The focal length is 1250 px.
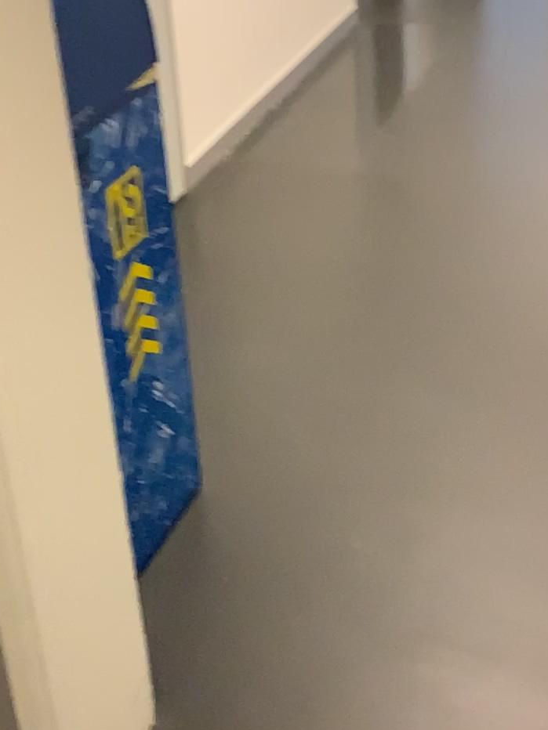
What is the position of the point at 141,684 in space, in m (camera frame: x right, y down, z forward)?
(-0.20, 0.49, 1.90)

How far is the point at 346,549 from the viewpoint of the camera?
2394 mm

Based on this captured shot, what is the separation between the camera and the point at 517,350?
3.09 meters

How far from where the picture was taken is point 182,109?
4.18m

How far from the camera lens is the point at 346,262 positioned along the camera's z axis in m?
3.65

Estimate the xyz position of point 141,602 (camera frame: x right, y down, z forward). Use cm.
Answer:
(-24, 43, 224)

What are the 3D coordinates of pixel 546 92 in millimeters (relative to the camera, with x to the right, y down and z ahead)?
(1075, -1076, 4973)

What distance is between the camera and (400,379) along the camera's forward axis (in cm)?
299

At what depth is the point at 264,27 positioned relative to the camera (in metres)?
4.77

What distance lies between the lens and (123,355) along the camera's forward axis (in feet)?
7.08

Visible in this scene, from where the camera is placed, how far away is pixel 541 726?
1.95 metres

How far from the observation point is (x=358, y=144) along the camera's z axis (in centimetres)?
459

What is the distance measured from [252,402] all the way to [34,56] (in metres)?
1.60
